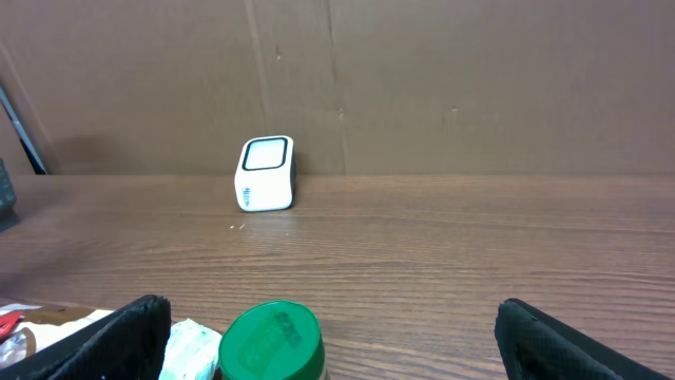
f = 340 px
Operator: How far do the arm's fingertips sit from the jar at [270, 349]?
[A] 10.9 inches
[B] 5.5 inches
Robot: B
